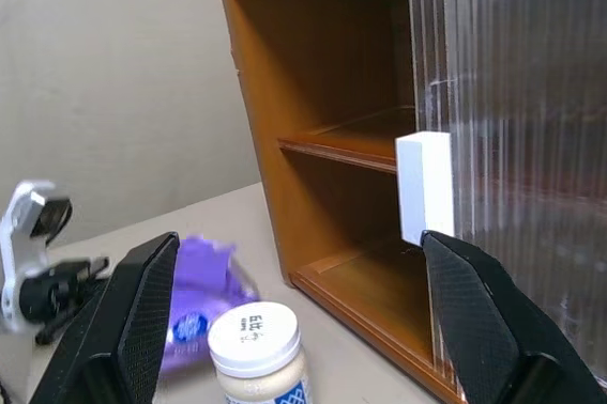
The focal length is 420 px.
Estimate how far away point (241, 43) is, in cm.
35.8
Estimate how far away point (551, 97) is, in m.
0.159
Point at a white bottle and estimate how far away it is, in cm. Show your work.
Position in the image: (254, 340)
Edge pixels: (219, 378), (305, 359)
Size in pixels = sqrt((305 - 219)^2 + (378 - 359)^2) = 88 px
Real size ≈ 5.3 cm
Distance = focal length * real size / size in pixels = 420 * 5.3 / 88 = 25.3 cm
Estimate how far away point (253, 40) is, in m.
0.361
